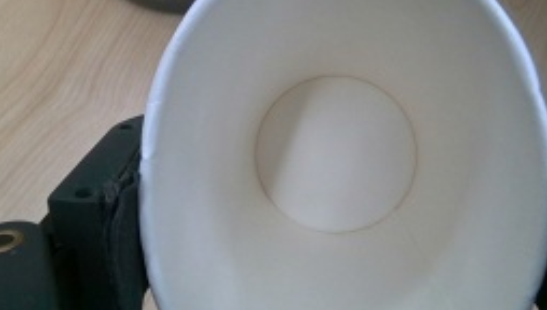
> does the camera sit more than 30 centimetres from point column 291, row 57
No.
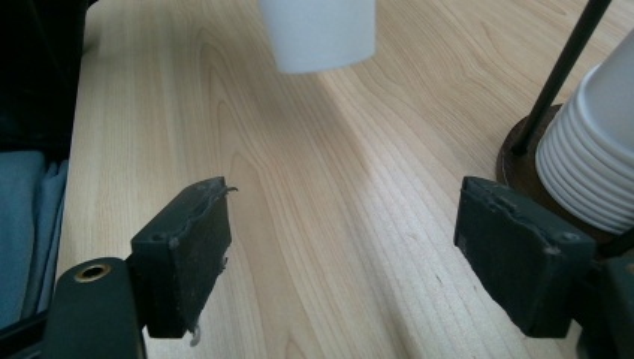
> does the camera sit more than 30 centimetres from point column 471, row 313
No.
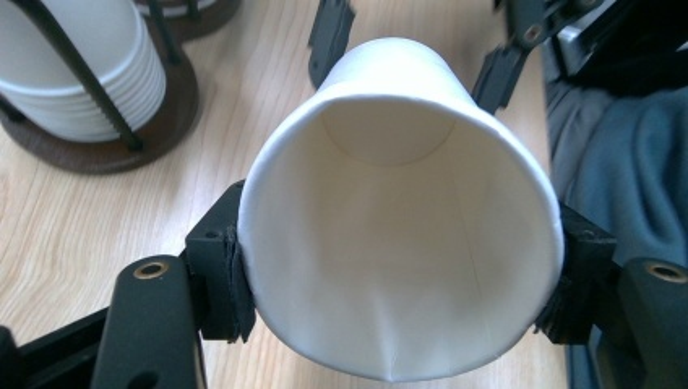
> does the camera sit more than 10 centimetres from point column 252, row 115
Yes.
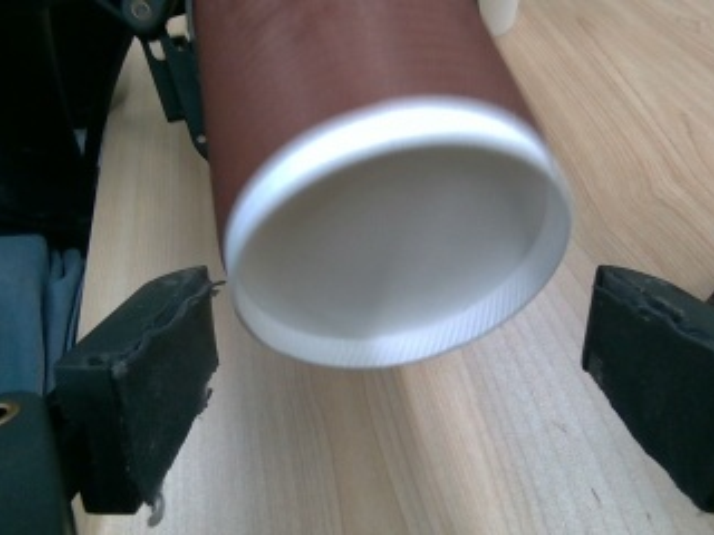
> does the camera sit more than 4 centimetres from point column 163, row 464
Yes.
